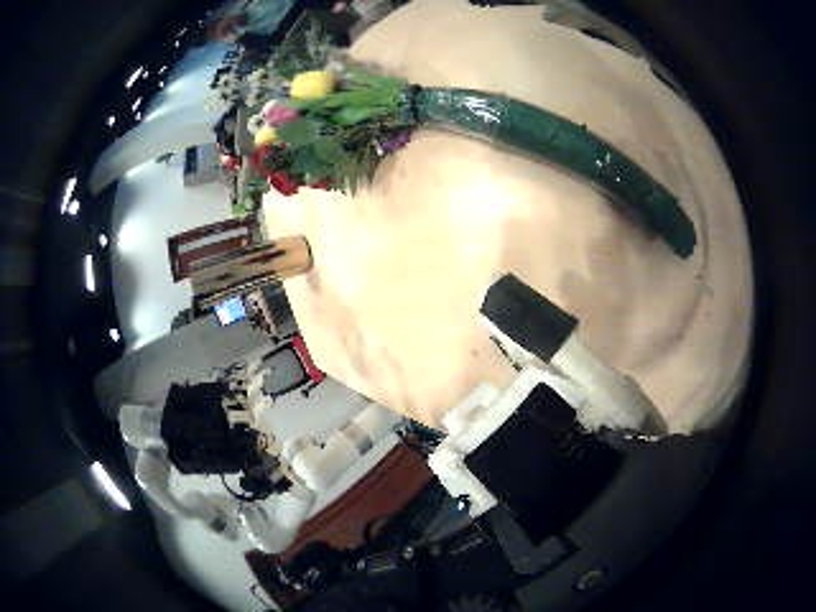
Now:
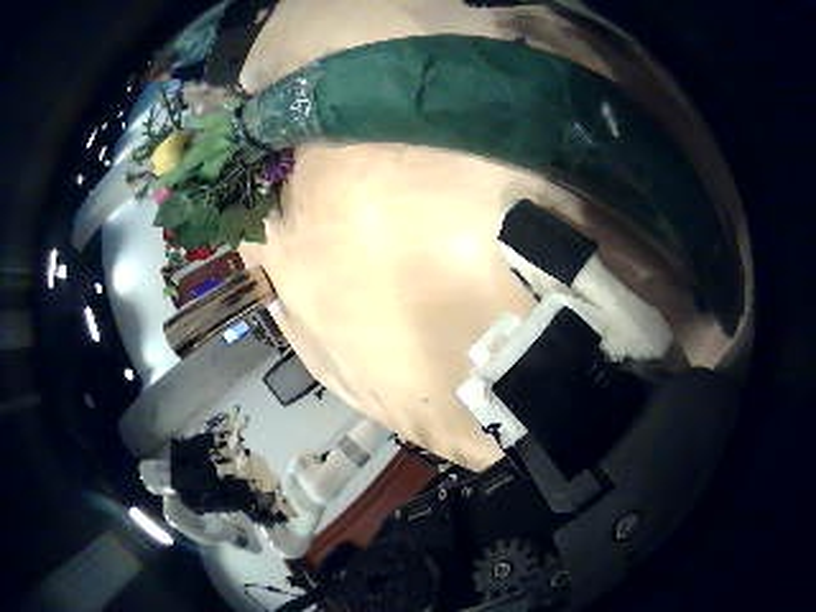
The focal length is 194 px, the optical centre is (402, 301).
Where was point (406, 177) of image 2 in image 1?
[509, 169]
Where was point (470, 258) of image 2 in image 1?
[540, 218]
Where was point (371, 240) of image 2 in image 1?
[471, 203]
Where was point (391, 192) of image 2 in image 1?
[497, 175]
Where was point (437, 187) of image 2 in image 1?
[527, 177]
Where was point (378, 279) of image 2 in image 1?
[467, 232]
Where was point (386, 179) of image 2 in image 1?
[495, 167]
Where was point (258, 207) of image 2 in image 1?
[363, 165]
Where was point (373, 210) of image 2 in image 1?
[480, 183]
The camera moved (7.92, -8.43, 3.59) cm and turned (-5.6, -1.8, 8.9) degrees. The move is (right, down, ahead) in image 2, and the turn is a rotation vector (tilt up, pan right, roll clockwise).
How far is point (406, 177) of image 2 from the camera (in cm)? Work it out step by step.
In image 1: (509, 169)
Lens distortion: too large to triangulate
Depth ≈ 9.0 cm
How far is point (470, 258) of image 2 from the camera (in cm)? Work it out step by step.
In image 1: (540, 218)
Lens distortion: too large to triangulate
Depth ≈ 9.3 cm
